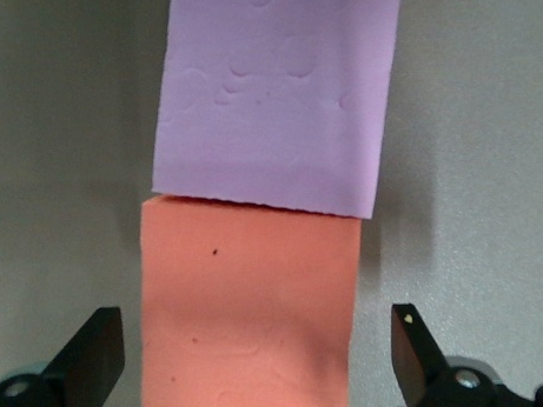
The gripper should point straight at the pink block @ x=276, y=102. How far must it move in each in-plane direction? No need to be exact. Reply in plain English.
Go 7 millimeters to the right and 76 millimeters up.
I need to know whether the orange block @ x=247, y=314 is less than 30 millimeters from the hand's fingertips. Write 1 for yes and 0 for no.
0
